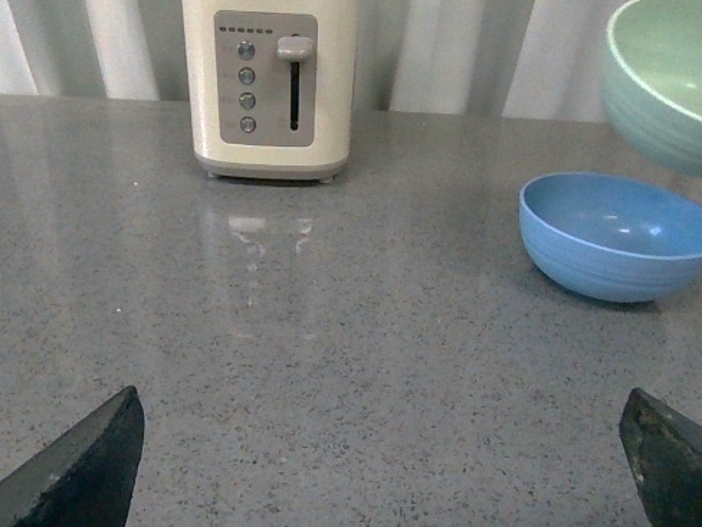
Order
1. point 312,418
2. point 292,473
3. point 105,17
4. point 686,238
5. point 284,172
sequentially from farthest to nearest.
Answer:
point 105,17, point 284,172, point 686,238, point 312,418, point 292,473

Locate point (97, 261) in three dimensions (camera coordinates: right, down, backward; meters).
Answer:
(-0.188, -0.002, -0.417)

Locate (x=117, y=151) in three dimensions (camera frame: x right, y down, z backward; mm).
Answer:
(-256, -122, -620)

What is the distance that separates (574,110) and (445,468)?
0.681m

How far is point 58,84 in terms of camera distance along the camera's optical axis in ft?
2.589

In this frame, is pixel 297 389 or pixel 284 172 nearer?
pixel 297 389

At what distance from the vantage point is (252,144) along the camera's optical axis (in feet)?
1.688

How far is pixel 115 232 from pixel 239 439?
0.829 feet

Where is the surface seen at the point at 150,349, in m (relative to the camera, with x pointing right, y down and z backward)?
(-0.119, 0.051, -0.332)

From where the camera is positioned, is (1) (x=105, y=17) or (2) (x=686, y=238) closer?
(2) (x=686, y=238)

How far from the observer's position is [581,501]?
0.845ft

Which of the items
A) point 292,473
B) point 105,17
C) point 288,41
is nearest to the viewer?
point 292,473

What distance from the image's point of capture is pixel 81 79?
0.791 m

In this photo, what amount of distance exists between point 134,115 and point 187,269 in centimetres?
40.9

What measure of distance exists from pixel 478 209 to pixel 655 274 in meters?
0.199

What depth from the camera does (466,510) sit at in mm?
249

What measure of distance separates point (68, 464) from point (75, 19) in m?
0.819

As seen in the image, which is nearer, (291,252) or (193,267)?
(193,267)

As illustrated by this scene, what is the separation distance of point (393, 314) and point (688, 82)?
0.814 feet

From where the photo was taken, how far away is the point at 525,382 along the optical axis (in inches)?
12.92

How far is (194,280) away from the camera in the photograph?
40.1cm

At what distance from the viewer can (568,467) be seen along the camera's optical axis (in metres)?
0.275

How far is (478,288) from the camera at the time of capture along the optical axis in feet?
1.357
